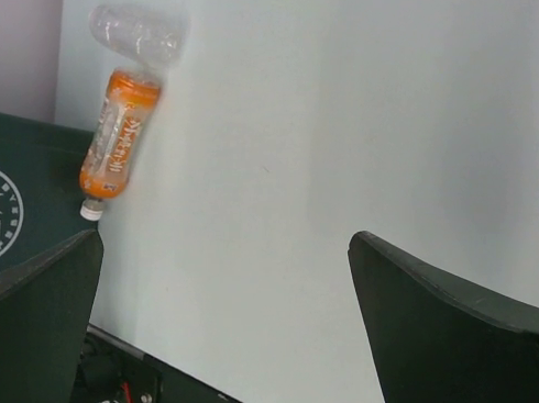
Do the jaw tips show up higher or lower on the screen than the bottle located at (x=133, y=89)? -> lower
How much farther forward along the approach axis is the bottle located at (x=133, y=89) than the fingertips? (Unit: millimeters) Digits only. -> 360
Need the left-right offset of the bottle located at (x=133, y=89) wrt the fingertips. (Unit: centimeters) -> 11.8 left
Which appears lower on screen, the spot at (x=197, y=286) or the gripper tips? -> the spot at (x=197, y=286)
